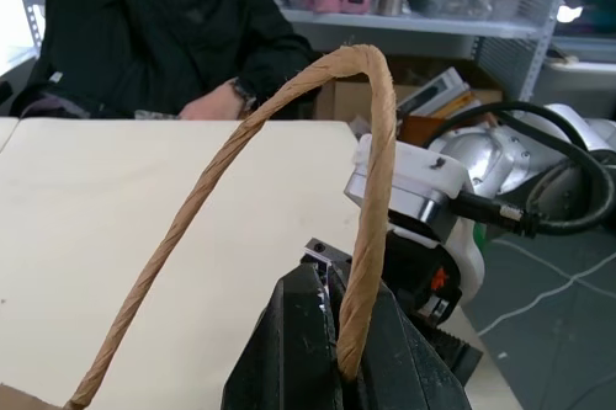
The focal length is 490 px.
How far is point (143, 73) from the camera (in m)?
0.86
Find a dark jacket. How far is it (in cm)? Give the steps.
Position in the image: (132, 48)
Edges: (46, 35), (296, 35)
Size in the image = 296 - 46 = 250 px
True size ≈ 48.1 cm
Distance from the camera = focal length × true size / size in the image = 490 × 48.1 / 250 = 94.3 cm
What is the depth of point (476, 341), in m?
0.30
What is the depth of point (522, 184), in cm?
27.5
